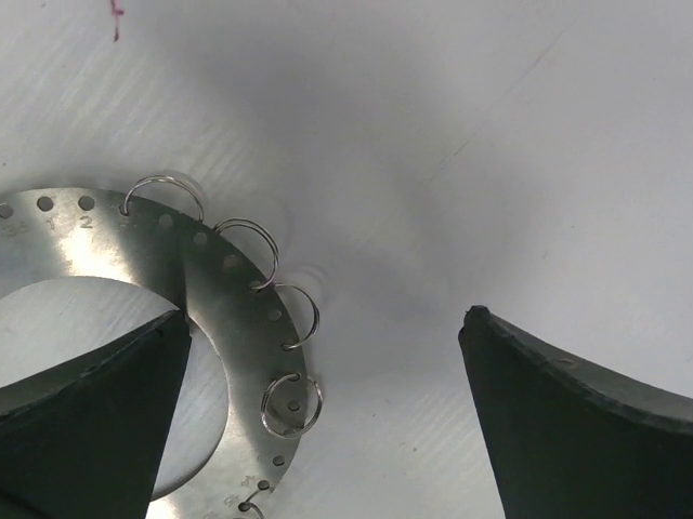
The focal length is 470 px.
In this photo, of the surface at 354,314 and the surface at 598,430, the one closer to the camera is the surface at 598,430.
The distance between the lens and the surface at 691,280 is 7 inches.
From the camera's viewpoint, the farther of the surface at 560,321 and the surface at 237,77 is the surface at 560,321.
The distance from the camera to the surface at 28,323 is 6 inches.
